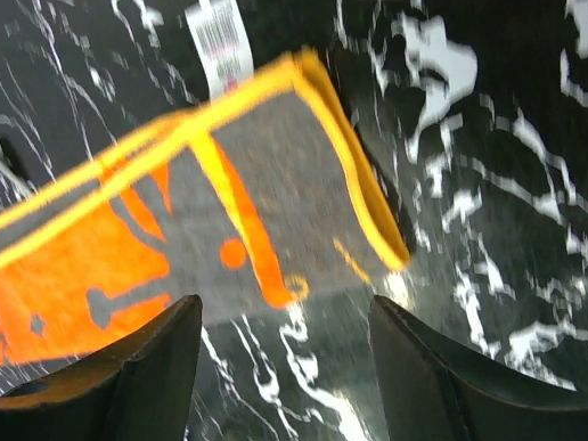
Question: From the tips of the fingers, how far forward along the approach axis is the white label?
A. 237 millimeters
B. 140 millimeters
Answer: B

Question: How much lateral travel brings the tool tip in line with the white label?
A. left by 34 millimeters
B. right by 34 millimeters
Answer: A

